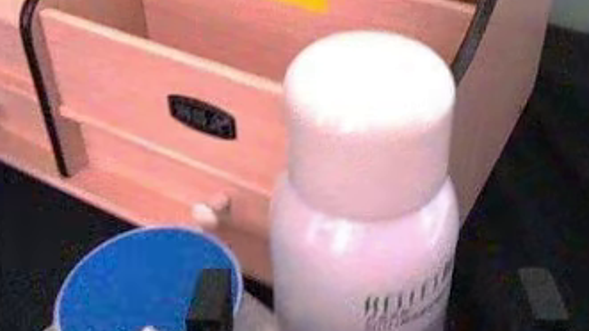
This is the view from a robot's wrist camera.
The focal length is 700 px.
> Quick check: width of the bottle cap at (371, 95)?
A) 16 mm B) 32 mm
B)
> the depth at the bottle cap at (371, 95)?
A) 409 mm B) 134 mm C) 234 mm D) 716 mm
B)
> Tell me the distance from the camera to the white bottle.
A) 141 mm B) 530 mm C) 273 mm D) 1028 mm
A)
